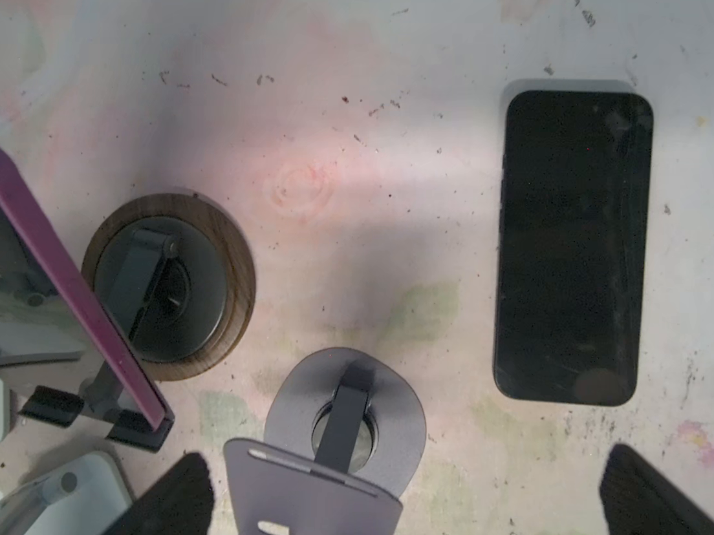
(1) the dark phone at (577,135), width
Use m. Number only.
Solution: 0.07
